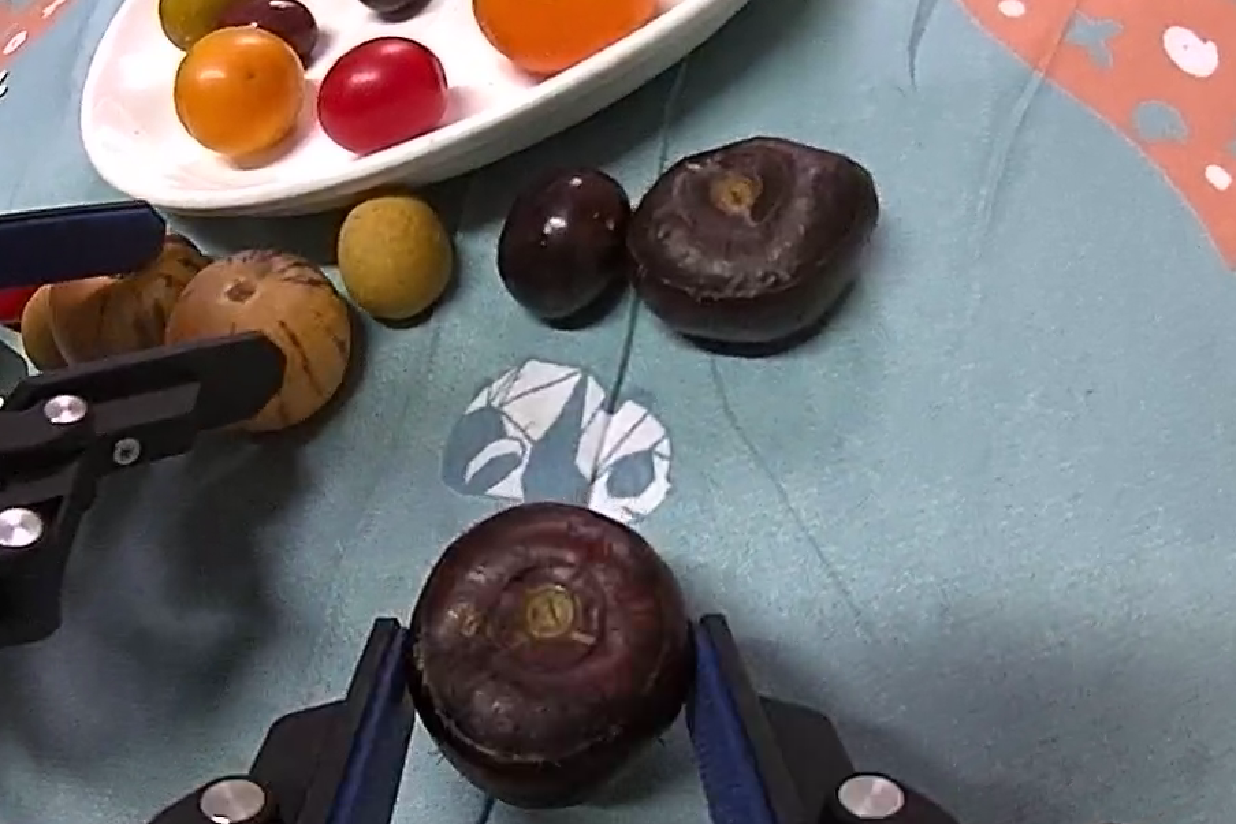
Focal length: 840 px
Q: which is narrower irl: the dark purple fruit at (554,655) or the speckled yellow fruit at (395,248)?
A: The speckled yellow fruit
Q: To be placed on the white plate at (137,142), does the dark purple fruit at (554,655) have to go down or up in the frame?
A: Up
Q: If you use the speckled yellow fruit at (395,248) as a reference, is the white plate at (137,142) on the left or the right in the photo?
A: Left
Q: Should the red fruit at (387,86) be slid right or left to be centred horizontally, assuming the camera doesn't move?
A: Right
